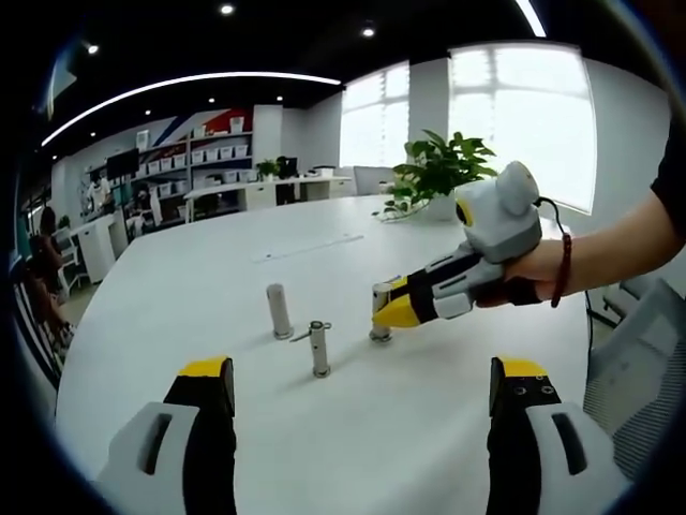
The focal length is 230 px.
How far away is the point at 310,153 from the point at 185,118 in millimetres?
3455

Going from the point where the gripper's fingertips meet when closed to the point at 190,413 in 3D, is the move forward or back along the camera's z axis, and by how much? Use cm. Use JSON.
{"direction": "back", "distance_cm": 6.6}

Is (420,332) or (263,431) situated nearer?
(263,431)

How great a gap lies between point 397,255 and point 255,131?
5612 millimetres

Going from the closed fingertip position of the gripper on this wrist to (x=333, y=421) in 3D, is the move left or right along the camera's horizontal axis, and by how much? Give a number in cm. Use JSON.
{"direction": "left", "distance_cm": 2.3}

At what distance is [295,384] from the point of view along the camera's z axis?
193 mm

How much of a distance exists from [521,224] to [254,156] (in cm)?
569.3

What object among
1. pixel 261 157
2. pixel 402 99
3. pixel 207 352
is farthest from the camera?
pixel 261 157

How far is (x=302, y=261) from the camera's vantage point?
0.46 meters

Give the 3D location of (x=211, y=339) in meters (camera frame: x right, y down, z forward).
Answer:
(-0.182, 0.098, 0.232)

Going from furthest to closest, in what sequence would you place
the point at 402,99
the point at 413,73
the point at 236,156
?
the point at 236,156 → the point at 402,99 → the point at 413,73

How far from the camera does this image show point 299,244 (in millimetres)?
548

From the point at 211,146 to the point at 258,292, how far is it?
5447 millimetres

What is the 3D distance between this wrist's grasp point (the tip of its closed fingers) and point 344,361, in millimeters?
122

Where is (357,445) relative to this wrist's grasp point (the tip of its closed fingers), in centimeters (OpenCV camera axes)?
(-0.3, 8.8, 2.2)

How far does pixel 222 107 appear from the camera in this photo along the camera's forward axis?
12.448 feet

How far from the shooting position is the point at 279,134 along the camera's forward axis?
189.33 inches

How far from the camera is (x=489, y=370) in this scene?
0.661 feet

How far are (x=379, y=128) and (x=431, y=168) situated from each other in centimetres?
327.4

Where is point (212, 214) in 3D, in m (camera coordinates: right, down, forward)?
(-2.626, -0.872, 3.485)

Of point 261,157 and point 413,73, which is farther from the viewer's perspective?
point 261,157

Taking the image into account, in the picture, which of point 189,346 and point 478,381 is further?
point 189,346

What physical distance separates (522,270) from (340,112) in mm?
5080

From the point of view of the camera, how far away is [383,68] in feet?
9.46

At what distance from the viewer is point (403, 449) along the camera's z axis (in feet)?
0.43

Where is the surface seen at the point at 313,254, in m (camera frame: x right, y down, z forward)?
(-0.094, -0.015, 0.490)

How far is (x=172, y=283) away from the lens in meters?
0.34
